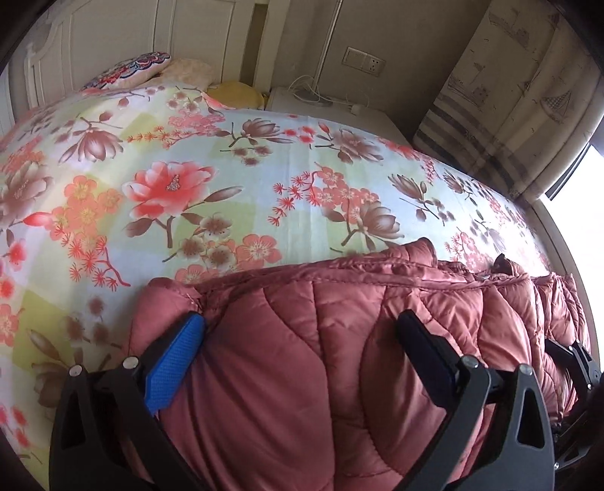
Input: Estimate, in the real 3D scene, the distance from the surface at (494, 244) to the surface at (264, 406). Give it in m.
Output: 0.354m
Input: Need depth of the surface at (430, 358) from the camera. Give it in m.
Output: 0.075m
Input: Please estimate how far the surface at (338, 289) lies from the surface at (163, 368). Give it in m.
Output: 0.086m
